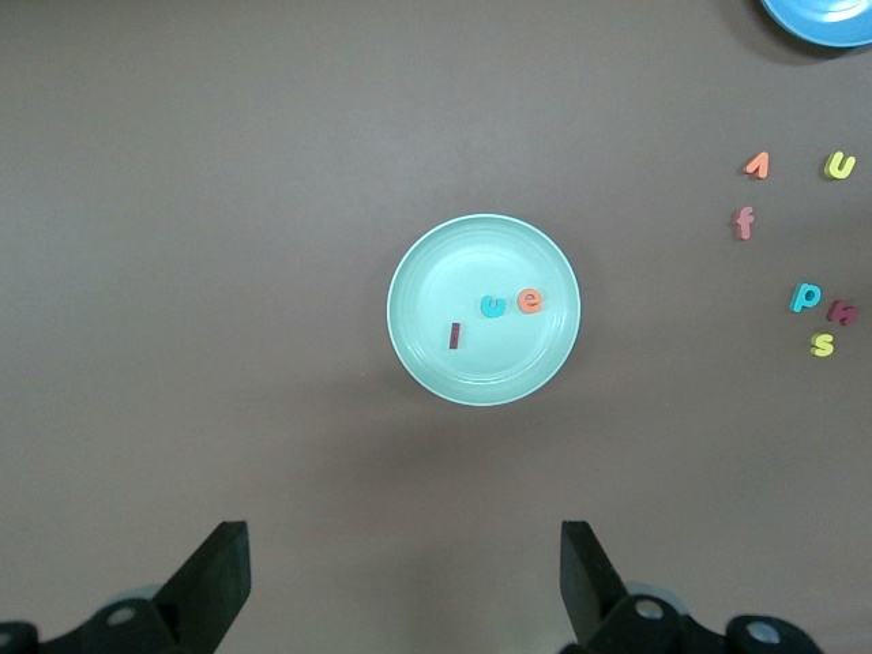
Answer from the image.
Is the green plate at pixel column 473, row 262 within 50 millimeters of the gripper's line of approach? Reply YES or NO.
NO
